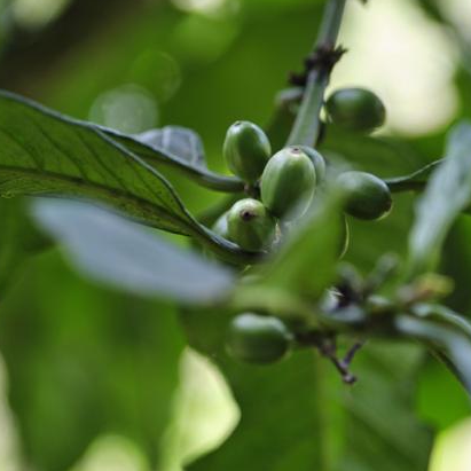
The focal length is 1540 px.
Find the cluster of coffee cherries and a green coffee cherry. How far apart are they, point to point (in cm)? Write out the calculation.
Cluster of coffee cherries: at (290, 202), depth: about 29.9 cm
Green coffee cherry: at (288, 182), depth: about 29.8 cm
Difference across the image: about 0.4 cm
Depth difference = 29.9 - 29.8 = 0.1 cm
Total distance = sqrt(difference across the image^2 + depth difference^2) = sqrt(0.4^2 + 0.1^2) = 0.4 cm
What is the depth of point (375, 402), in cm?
42.9
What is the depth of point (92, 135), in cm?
30.7
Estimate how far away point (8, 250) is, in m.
0.395
